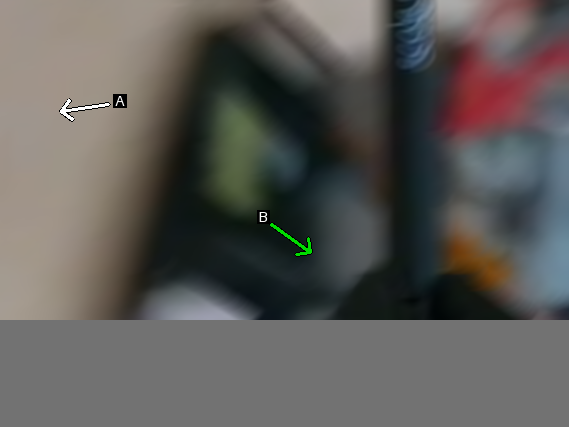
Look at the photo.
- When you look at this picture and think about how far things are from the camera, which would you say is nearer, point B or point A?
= point A
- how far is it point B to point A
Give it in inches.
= 5.1
